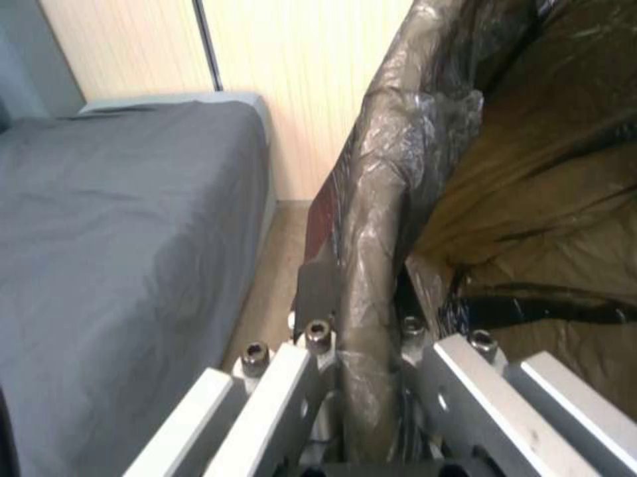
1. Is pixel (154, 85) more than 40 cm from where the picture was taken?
yes
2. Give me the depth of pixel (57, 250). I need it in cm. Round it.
50
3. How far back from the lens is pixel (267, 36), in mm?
772
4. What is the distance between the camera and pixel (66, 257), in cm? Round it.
48
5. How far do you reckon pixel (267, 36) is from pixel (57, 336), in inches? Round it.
25
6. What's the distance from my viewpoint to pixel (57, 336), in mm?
389
